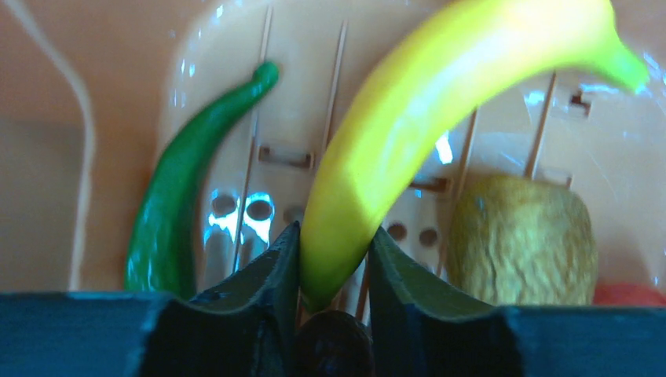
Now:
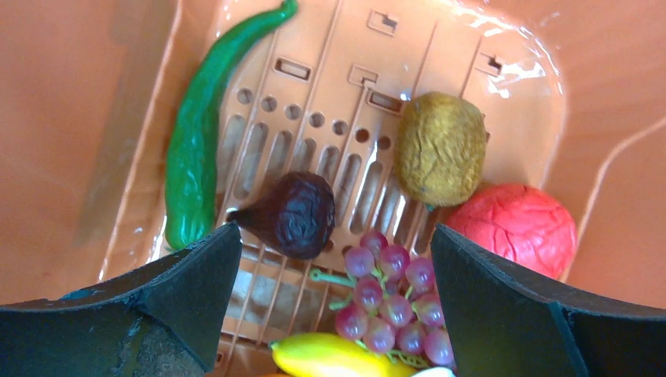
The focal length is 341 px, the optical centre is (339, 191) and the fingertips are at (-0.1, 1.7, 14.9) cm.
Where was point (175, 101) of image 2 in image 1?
[118, 249]
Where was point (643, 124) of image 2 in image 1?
out of view
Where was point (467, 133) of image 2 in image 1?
[571, 246]
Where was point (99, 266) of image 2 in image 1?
out of view
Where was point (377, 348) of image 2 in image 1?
out of view
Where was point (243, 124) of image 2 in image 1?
[229, 244]
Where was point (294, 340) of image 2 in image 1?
out of view
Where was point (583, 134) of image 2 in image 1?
out of view
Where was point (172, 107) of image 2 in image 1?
[115, 260]
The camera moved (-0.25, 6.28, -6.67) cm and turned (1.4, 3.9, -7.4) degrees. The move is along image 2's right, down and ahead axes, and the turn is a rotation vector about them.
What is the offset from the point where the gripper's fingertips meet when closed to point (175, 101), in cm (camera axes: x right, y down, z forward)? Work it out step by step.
In image 1: (118, 249)
Lens distortion: small
Corrected for the turn = (118, 249) rotated by (-1.4, -3.9, 7.4) degrees = (76, 229)
Disparity in y = 229 - 101 = 128 px
Pixels from centre = 229 - 191 = 38 px
Depth = (focal length * move down - pixels from centre * move ahead) / disparity = (341 * 6.28 - 38 * (-6.67)) / 128 = (2141.48 - (-253.46)) / 128 = 2394.94 / 128 = 18.7 cm
Right of the camera = (x - centre x) * depth / focal length = (175 - 339) * 18.7 / 341 = -9.0 cm
Down from the camera = (y - centre y) * depth / focal length = (101 - 191) * 18.7 / 341 = -4.9 cm
From the fingertips = (right, down, depth) - fingertips = (-9.0, -4.9, 18.7) - (-0.1, 1.7, 14.9) = (-8.9, -6.6, 3.8) cm
Would closing now pinch that exact spot? no
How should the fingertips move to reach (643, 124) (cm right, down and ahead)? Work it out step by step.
In image 1: out of view, so can't triangulate
Depth by eye ~ 18.1 cm
Right of the camera ~ 16.4 cm
Down from the camera ~ -3.6 cm
From the fingertips = (right, down, depth) - fingertips = (16.4, -3.6, 18.1) - (-0.1, 1.7, 14.9) = (16.5, -5.3, 3.2) cm
Would closing now pinch that exact spot? no
